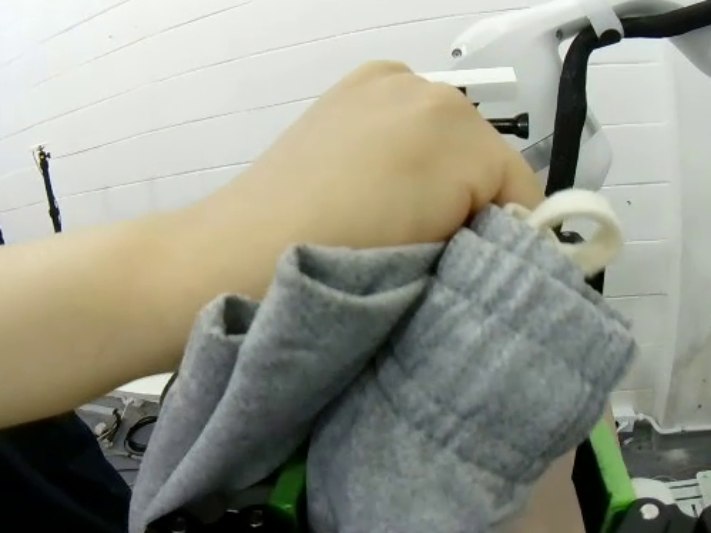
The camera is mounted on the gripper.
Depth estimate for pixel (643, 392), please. 5.4 feet
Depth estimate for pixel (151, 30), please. 5.8 feet
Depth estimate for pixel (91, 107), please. 6.4 feet
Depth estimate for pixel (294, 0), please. 5.3 feet
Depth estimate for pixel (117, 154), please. 6.5 feet
